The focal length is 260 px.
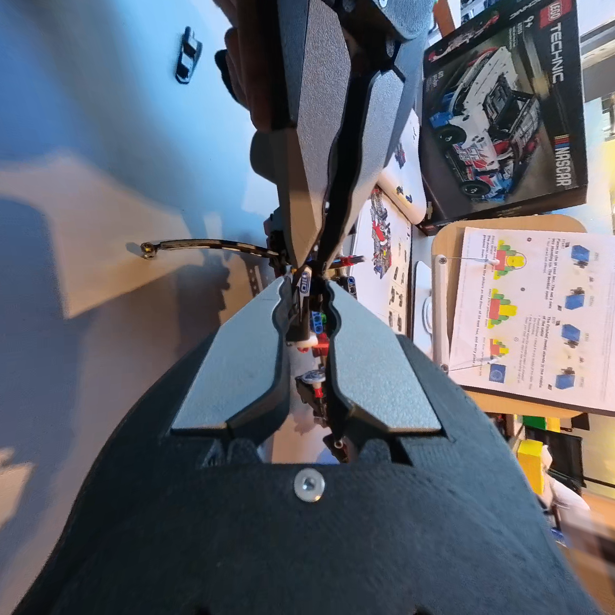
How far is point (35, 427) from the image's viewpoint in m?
0.149

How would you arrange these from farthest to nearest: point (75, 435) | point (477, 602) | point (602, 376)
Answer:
point (602, 376) → point (75, 435) → point (477, 602)

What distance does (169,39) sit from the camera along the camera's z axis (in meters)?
0.210

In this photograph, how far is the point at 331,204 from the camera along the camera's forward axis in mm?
142

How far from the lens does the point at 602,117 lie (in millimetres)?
4732

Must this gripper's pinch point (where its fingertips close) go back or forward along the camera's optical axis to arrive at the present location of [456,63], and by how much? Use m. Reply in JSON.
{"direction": "forward", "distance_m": 0.430}

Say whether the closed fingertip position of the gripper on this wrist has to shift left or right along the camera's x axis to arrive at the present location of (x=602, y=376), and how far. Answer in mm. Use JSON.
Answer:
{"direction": "right", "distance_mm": 478}

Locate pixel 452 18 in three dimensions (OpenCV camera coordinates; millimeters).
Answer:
(357, -710, 633)

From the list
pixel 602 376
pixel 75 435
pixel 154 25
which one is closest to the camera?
pixel 75 435

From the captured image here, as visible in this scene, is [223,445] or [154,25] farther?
[154,25]

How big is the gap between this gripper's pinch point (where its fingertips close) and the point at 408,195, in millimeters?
428

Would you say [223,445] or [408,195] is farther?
[408,195]

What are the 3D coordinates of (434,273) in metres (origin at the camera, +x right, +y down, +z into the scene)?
(0.239, -0.065, 0.485)

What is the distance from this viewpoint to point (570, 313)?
1.406 ft

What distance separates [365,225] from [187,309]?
1.002 feet

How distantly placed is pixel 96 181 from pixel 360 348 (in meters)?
0.206

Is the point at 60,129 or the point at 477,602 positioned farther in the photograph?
the point at 60,129

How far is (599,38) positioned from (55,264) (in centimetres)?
884.1

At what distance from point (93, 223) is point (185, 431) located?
0.178m

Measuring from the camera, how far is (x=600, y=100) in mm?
4813

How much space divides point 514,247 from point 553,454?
2830 millimetres

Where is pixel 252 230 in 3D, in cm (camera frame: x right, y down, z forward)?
(-5.6, -7.8, 26.2)

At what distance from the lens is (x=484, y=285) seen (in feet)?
1.507

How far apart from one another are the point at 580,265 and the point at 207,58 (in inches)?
23.51

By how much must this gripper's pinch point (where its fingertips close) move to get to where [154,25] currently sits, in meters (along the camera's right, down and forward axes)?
(-0.119, -0.206, 0.049)

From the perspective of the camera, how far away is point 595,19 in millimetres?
2130

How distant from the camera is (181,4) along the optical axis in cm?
21.8
